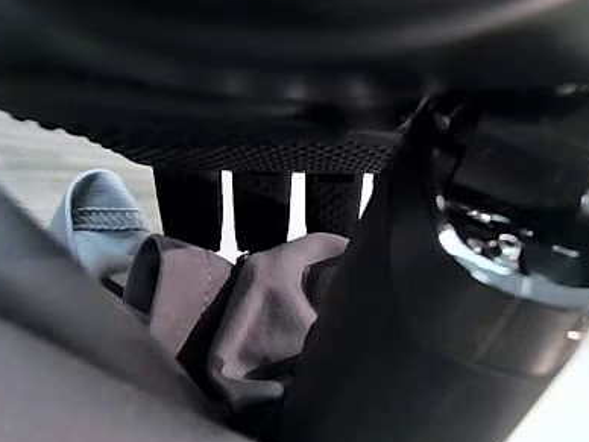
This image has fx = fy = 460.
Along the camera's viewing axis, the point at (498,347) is 0.059 m out.
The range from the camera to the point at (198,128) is 0.073 m.
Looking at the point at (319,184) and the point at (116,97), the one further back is the point at (319,184).
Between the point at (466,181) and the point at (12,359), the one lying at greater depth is the point at (12,359).
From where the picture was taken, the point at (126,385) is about 0.086 m away.
